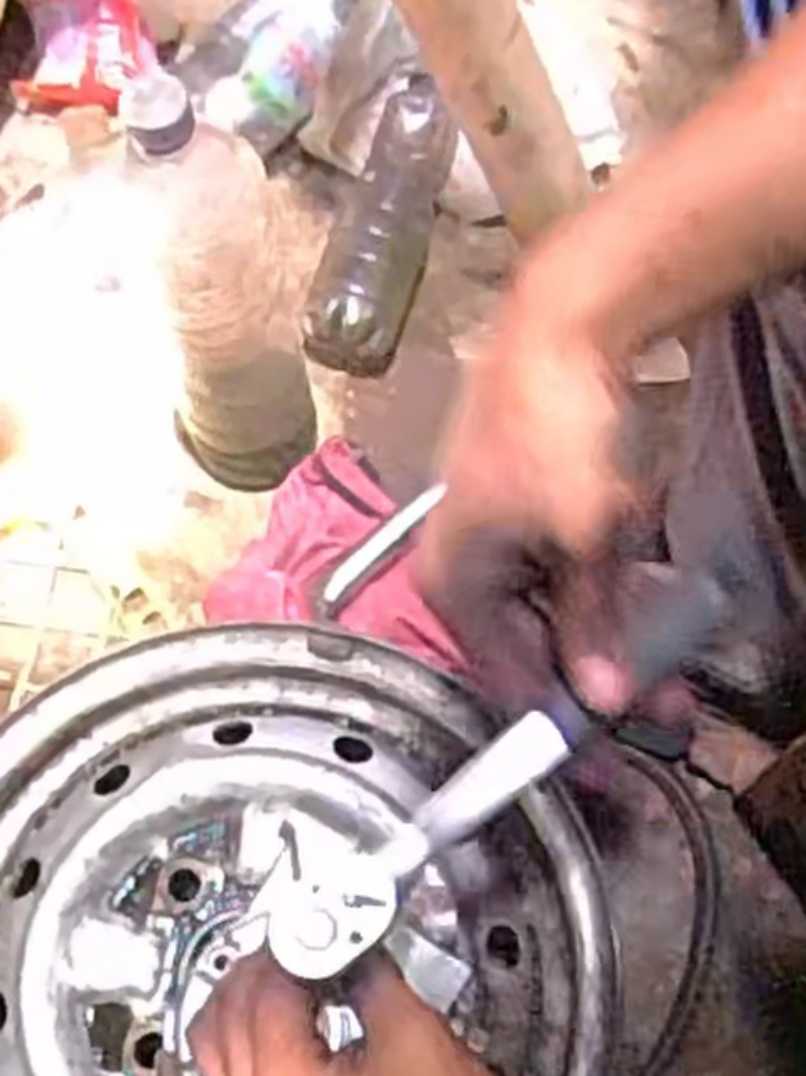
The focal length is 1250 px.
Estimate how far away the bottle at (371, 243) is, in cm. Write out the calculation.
Endpoints: (435, 84), (336, 372)
Physical span ≈ 21.7 cm
Span in pixels = √((435 - 336)² + (372 - 84)²) = 305 px
Depth = focal length · physical span / span in pixels = 1250 · 21.7 / 305 = 88.9 cm
